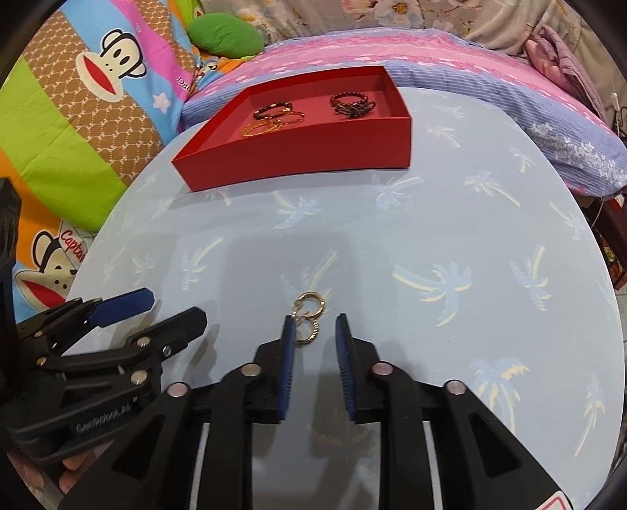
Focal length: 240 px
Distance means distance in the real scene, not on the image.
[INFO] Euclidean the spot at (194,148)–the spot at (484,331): 33.4 centimetres
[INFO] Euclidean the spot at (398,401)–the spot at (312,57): 71.5 centimetres
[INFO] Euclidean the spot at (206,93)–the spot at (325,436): 70.0 centimetres
